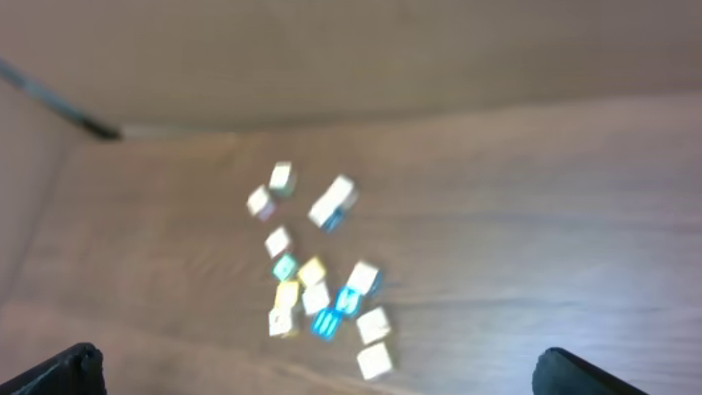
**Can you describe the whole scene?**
Small blocks are scattered in loose clusters on a brown, wood-look surface, with a plain pale surface behind it. Two black gripper tips reach in from the bottom corners, and a dark thin strip shows at the upper left. The image is blurry, and the right side of the surface is empty and has a soft shine.

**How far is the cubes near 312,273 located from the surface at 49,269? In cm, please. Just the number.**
62.3

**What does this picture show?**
A blurry view of a group of small white, blue, yellow and teal blocks on a brown wood-look surface, with dark gripper tips at the bottom edge.

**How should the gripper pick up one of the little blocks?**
Close the fingers gently on two opposite sides of a single block, taking care not to knock its neighbours.

